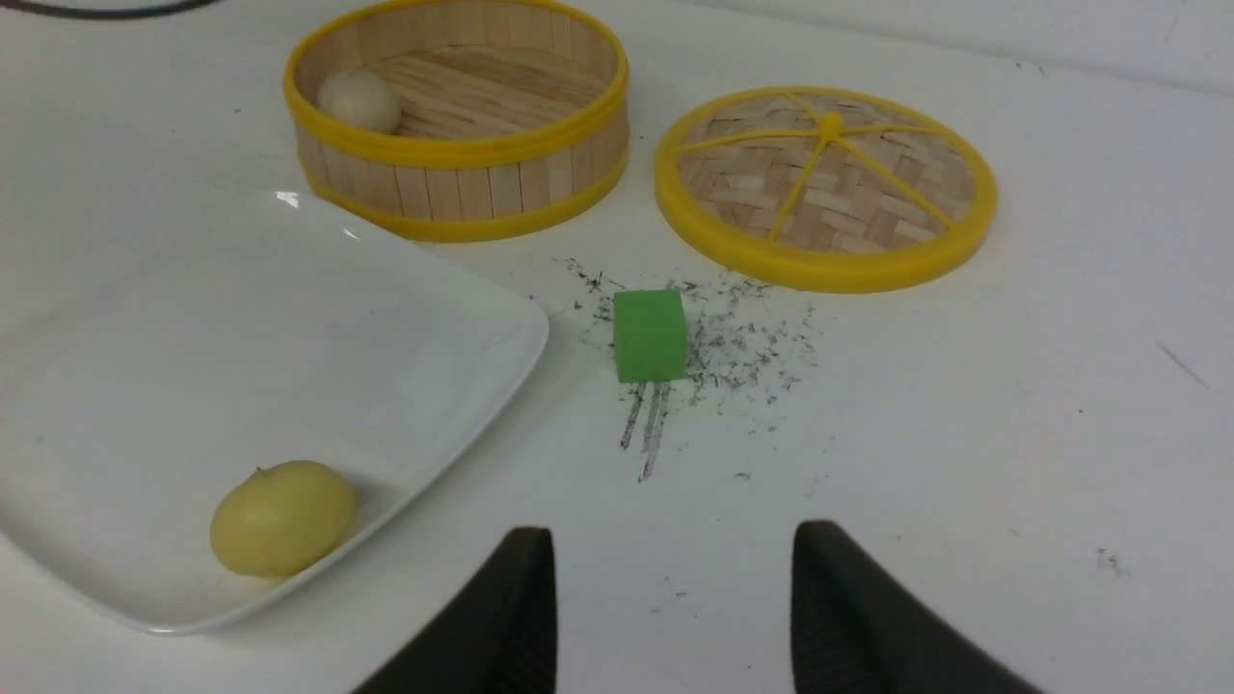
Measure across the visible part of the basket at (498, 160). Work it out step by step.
Actual size ≈ 20.3 cm
Opposite edges: (294, 120), (627, 120)
Apparent size = 627 - 294 = 333 px
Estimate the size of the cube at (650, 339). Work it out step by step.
Actual size ≈ 4.6 cm
Opposite edges: (649, 291), (652, 381)
Apparent size = sqrt((652 - 649)^2 + (381 - 291)^2) = 90 px
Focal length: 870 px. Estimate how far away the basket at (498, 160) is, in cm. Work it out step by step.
Depth = focal length * actual size / apparent size = 870 * 20.3 / 333 = 53.0 cm
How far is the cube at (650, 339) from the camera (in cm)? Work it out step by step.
Depth = focal length * actual size / apparent size = 870 * 4.6 / 90 = 44.5 cm
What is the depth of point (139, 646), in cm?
34.1
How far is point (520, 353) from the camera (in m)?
0.45
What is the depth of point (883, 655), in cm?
8.2
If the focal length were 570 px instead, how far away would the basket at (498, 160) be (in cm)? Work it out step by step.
Depth = focal length * actual size / apparent size = 570 * 20.3 / 333 = 34.7 cm
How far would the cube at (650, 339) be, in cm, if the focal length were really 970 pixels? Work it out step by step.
Depth = focal length * actual size / apparent size = 970 * 4.6 / 90 = 49.6 cm
